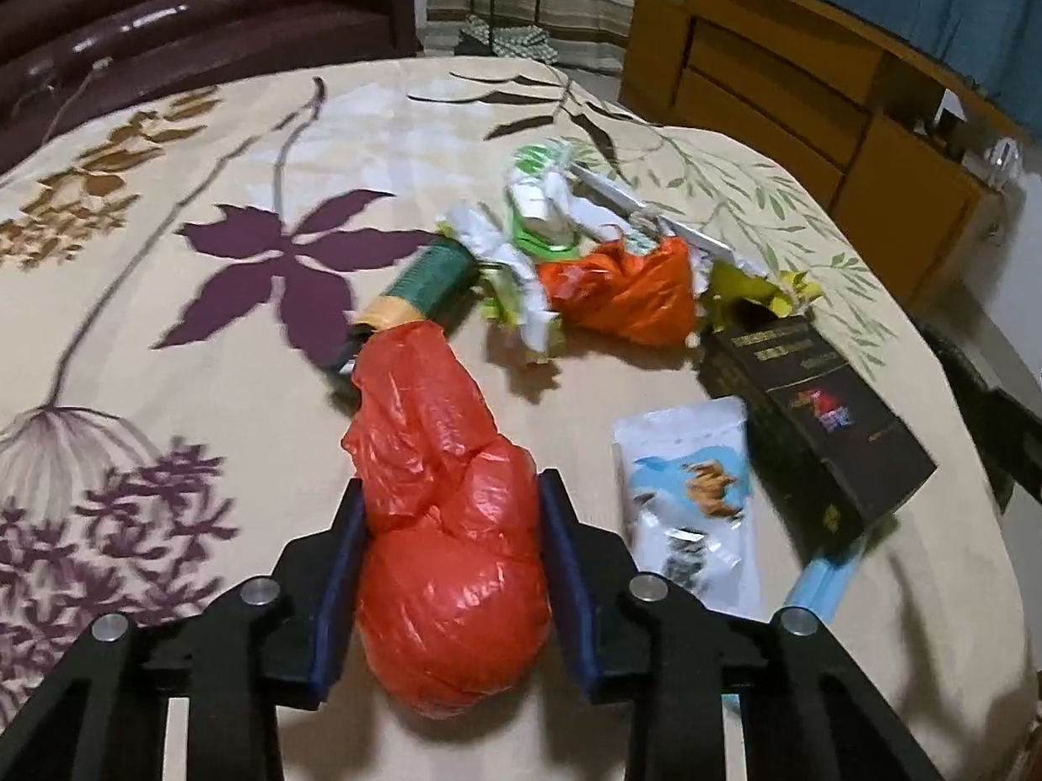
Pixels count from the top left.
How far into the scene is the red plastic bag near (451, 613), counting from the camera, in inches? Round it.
~3 in.
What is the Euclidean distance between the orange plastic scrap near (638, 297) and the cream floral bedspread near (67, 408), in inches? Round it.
~9 in.
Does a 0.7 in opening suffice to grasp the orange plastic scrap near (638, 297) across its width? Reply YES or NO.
NO.
